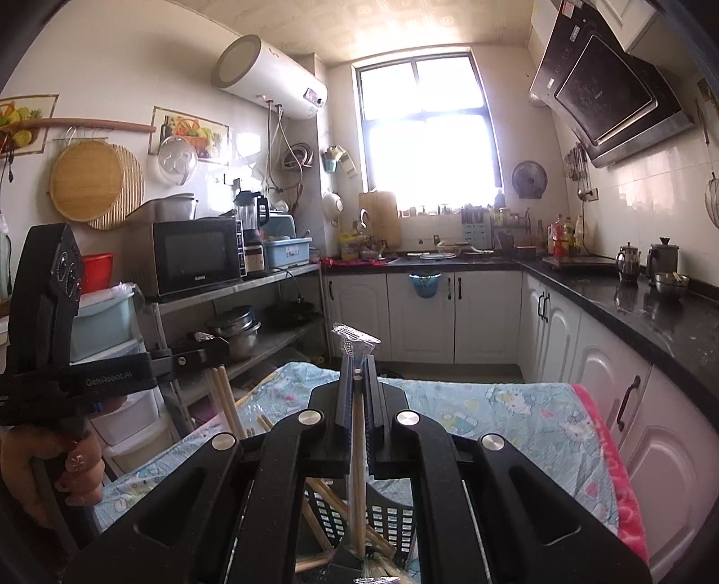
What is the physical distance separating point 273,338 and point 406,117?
6.693 feet

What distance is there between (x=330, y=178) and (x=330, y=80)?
1093 mm

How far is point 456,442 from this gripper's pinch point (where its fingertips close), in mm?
65

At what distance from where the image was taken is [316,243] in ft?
6.716

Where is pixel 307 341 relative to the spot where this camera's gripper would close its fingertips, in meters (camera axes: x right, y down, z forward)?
(-0.341, 0.271, 1.705)

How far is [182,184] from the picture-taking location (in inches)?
43.65

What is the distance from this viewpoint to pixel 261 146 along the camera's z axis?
5.559ft

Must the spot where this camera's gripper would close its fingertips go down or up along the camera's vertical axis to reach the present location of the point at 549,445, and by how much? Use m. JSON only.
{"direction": "down", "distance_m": 0.210}

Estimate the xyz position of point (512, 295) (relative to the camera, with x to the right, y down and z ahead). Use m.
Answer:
(0.887, 0.000, 1.408)

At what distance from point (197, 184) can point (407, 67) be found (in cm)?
211.5

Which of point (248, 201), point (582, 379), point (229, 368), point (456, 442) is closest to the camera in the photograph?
point (456, 442)

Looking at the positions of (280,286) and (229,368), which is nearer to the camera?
(229,368)

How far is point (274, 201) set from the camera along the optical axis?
73.83 inches

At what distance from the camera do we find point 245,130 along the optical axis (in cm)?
152.8

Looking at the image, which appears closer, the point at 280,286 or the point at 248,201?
the point at 248,201

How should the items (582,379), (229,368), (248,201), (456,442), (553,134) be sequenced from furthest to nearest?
(553,134), (248,201), (229,368), (582,379), (456,442)

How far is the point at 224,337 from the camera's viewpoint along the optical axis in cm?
110.3

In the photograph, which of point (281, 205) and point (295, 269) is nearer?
point (295, 269)

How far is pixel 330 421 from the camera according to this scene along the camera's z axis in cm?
7.9

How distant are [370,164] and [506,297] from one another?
1560 mm

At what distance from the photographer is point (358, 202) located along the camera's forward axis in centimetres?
216.0

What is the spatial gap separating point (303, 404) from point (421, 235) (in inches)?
70.03

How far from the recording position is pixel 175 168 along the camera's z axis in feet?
3.444

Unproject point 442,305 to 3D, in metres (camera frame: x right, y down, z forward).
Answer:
(0.502, 0.056, 1.570)

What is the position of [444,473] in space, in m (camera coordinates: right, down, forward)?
(0.022, 0.044, 0.056)

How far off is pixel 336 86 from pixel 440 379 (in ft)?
8.532

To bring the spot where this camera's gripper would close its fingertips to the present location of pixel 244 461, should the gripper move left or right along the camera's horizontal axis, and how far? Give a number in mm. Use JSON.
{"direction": "left", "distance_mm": 33}
